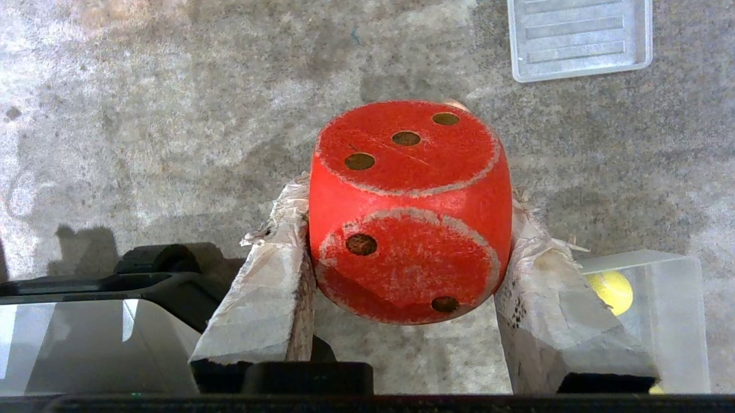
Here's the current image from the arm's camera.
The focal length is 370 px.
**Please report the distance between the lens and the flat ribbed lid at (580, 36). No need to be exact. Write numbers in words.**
Twenty inches.

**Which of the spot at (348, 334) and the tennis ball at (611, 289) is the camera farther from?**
The spot at (348, 334).

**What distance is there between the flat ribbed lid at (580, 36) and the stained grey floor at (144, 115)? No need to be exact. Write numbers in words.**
Twenty-six inches.

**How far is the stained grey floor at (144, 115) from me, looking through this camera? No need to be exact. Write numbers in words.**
Twenty-two inches.

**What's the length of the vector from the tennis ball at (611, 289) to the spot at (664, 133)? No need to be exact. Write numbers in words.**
Nine inches.

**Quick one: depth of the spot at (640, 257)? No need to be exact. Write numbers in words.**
Twenty inches.

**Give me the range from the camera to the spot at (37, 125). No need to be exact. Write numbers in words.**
Twenty-three inches.

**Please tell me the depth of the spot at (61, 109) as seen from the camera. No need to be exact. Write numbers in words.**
Twenty-three inches.

